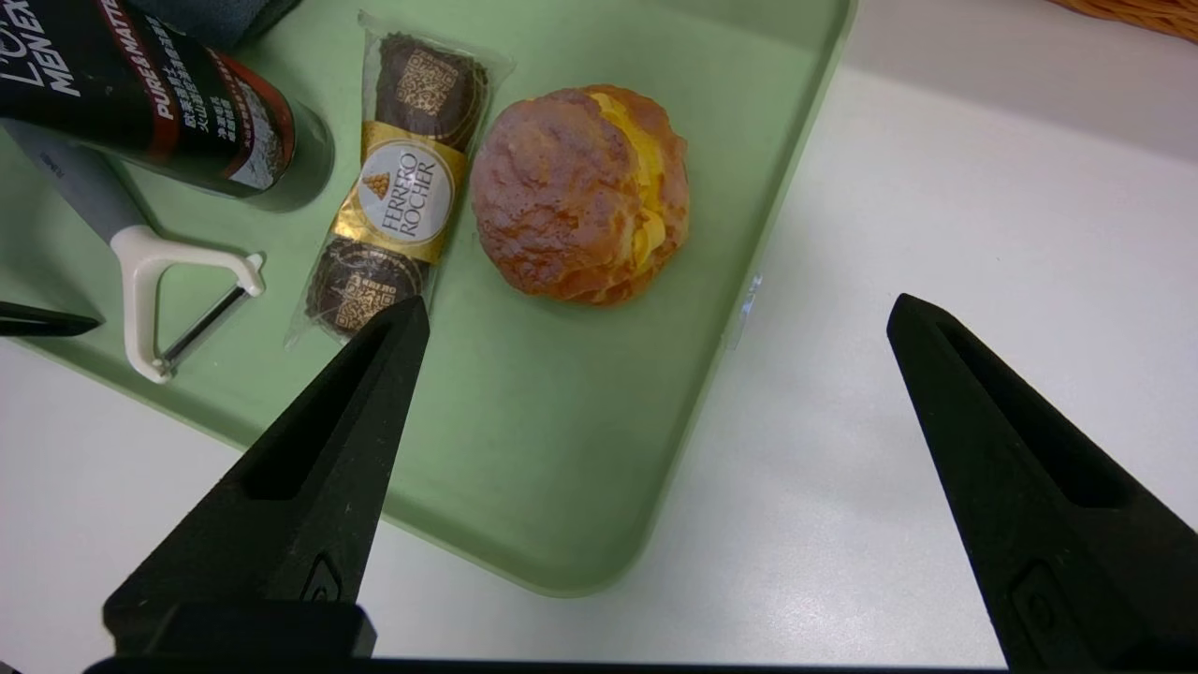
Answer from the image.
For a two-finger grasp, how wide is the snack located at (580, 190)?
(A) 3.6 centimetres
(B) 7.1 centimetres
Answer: (B) 7.1 centimetres
